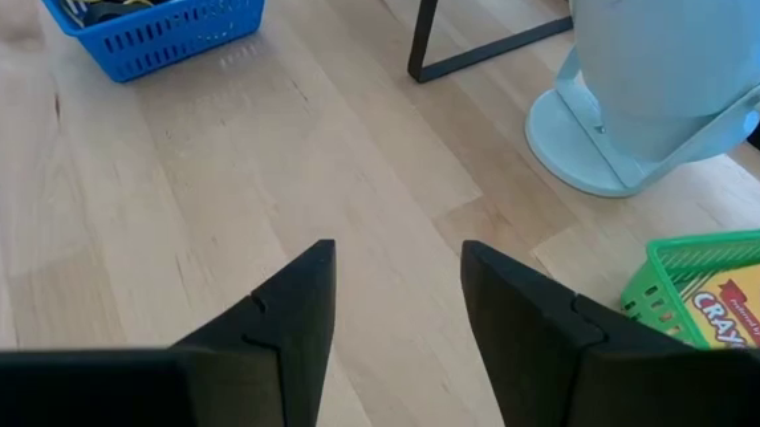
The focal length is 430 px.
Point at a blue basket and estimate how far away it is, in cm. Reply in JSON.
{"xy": [137, 43], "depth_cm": 30.1}
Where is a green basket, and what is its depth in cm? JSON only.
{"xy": [689, 256], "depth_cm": 23.6}
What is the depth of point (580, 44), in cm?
25.1
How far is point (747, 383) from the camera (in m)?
0.037
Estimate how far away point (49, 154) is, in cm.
28.3
